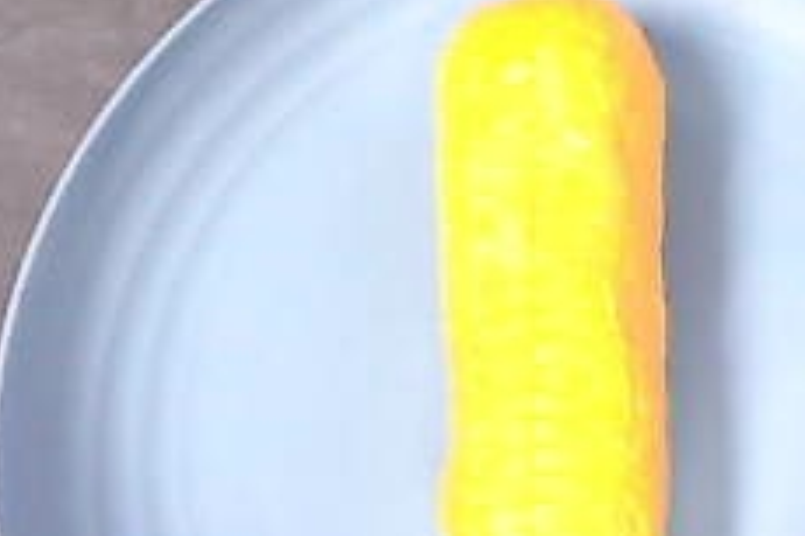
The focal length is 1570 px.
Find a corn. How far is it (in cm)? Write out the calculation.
Location: (554, 99)
Opposite edges: (451, 388), (661, 385)
Size in pixels = sqrt((661 - 451)**2 + (388 - 385)**2) = 210 px
Physical size ~ 3.4 cm
Distance from the camera = focal length * physical size / size in pixels = 1570 * 3.4 / 210 = 25.4 cm
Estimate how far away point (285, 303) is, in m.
0.303
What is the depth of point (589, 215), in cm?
25.8
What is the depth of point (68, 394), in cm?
29.4
